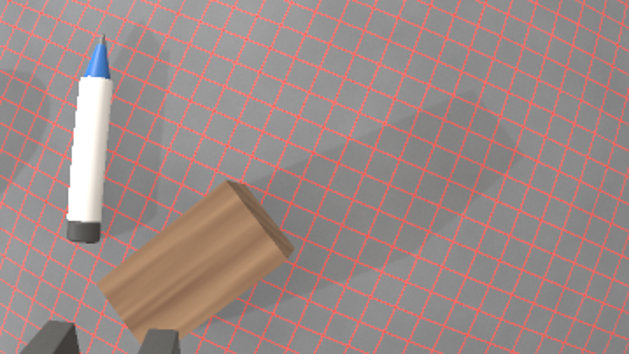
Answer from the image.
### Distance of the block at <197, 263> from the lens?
around 17.2 cm

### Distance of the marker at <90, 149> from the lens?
around 20.3 cm

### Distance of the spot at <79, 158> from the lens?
around 20.2 cm

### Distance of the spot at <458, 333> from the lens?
around 21.0 cm

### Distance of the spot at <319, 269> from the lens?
around 21.2 cm

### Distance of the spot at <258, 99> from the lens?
around 21.6 cm

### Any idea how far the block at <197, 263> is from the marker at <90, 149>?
around 7.3 cm

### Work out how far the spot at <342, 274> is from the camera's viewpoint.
around 21.2 cm

